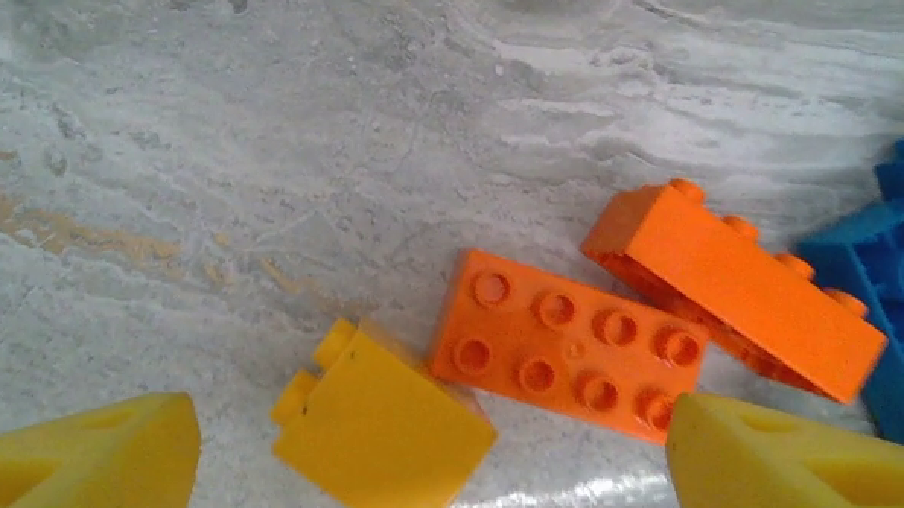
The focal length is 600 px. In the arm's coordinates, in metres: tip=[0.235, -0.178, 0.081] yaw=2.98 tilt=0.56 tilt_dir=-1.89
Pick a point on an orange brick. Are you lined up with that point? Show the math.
Orange brick: pixel (544, 339)
Going straight down, the gripper lands at: (417, 384)
Error right in the picture ≈ 0.031 m
Error up in the picture ≈ 0.007 m
Picture right, in the arm's axes = (cos(yaw), sin(yaw)) = (cos(2.98), sin(2.98)) = (-0.987, 0.161)
Picture up, in the arm's axes = (-sin(yaw), cos(yaw)) = (-0.161, -0.987)
Move = error right · picture right + error up · picture up = 0.031 · (-0.987, 0.161) + 0.007 · (-0.161, -0.987) = (-0.032, -0.002) m
Goal = tip + move = (0.235, -0.178) + (-0.032, -0.002) = (0.203, -0.180) m
Length of the move = √((-0.032)² + (-0.002)²) = 0.032 m
Lined up (within 0.02 m)? 0.032 ≥ 0.02, so no
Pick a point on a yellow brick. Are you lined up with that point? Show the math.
Yellow brick: pixel (391, 441)
Going straight down, the gripper lands at: (417, 384)
Error right in the picture ≈ -0.005 m
Error up in the picture ≈ -0.012 m
Picture right, in the arm's axes = (cos(yaw), sin(yaw)) = (cos(2.98), sin(2.98)) = (-0.987, 0.161)
Picture up, in the arm's axes = (-sin(yaw), cos(yaw)) = (-0.161, -0.987)
Move = error right · picture right + error up · picture up = -0.005 · (-0.987, 0.161) + (-0.012) · (-0.161, -0.987) = (0.007, 0.011) m
Goal = tip + move = (0.235, -0.178) + (0.007, 0.011) = (0.242, -0.167) m
Length of the move = √(0.007² + 0.011²) = 0.013 m
Lined up (within 0.02 m)? 0.013 < 0.02, so yes
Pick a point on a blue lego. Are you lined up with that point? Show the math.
Blue lego: pixel (854, 254)
Going straight down, the gripper lands at: (417, 384)
Error right in the picture ≈ 0.109 m
Error up in the picture ≈ 0.027 m
Picture right, in the arm's axes = (cos(yaw), sin(yaw)) = (cos(2.98), sin(2.98)) = (-0.987, 0.161)
Picture up, in the arm's axes = (-sin(yaw), cos(yaw)) = (-0.161, -0.987)
Move = error right · picture right + error up · picture up = 0.109 · (-0.987, 0.161) + 0.027 · (-0.161, -0.987) = (-0.112, -0.009) m
Goal = tip + move = (0.235, -0.178) + (-0.112, -0.009) = (0.123, -0.187) m
Length of the move = √((-0.112)² + (-0.009)²) = 0.112 m
Lined up (within 0.02 m)? 0.112 ≥ 0.02, so no
